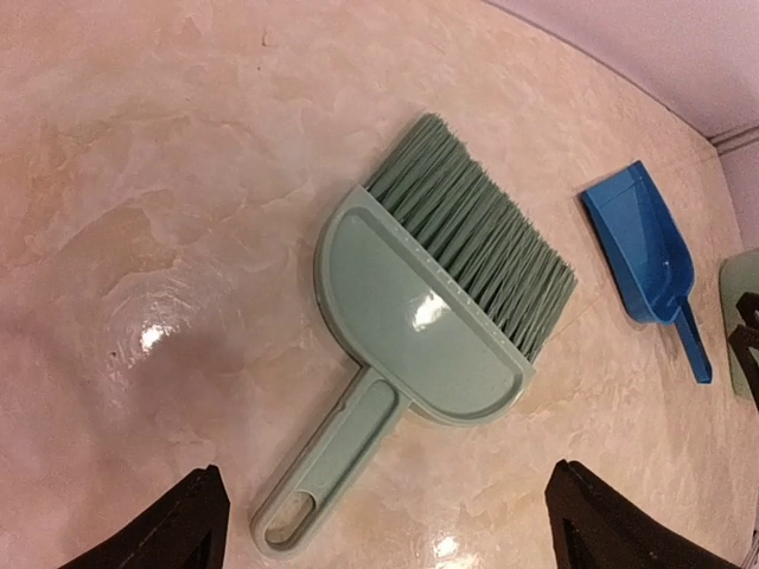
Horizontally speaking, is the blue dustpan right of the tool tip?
yes
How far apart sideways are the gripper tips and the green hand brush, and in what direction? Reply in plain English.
Centering the tool tip on the green hand brush calls for a sideways translation of 2.7 cm to the right.
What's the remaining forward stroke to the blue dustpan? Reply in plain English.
The axial distance from the jaws to the blue dustpan is 21.0 cm.
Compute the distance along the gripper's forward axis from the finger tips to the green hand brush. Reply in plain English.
The along-axis distance from the fingertips to the green hand brush works out to 10.0 cm.
